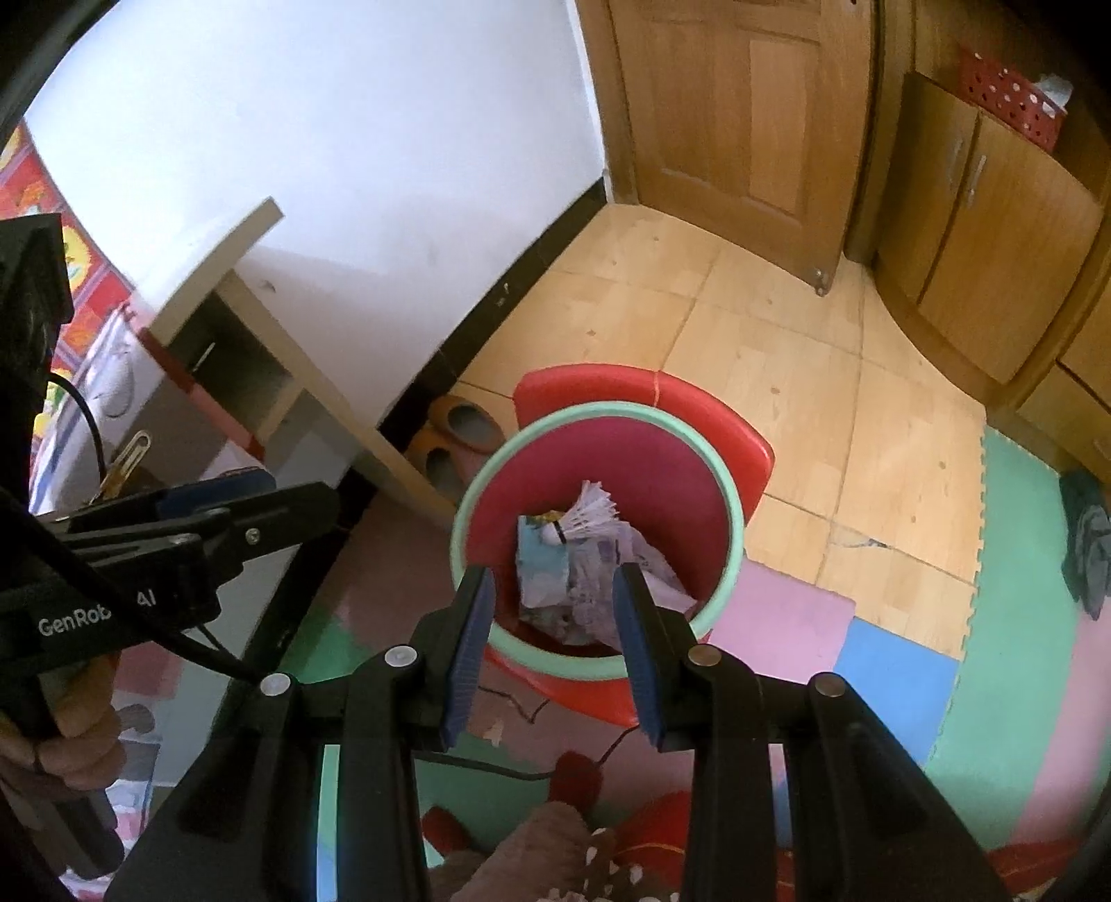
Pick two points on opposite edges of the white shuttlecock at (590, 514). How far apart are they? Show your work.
Actual size ≈ 7.2 cm
Edge pixels: (565, 542), (609, 494)
Apparent size = sqrt((609 - 565)^2 + (542 - 494)^2) = 65 px
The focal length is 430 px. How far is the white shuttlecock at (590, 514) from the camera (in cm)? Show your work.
Depth = focal length * actual size / apparent size = 430 * 7.2 / 65 = 47.6 cm
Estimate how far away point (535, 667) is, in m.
0.281
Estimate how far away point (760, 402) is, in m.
0.918
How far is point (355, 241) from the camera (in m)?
0.700
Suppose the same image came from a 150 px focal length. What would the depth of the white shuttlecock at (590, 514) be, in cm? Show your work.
Depth = focal length * actual size / apparent size = 150 * 7.2 / 65 = 16.6 cm
